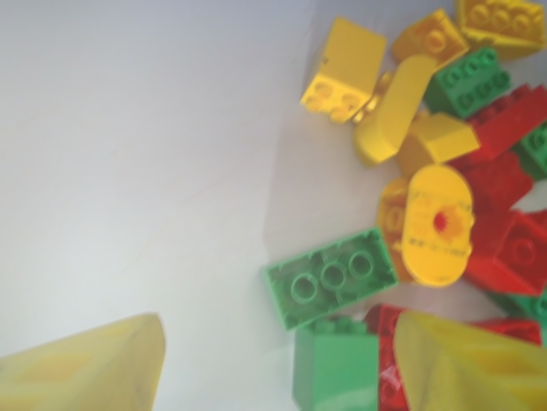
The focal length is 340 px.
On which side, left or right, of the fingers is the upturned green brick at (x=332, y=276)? right
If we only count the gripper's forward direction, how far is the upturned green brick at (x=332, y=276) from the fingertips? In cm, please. 7.3 cm
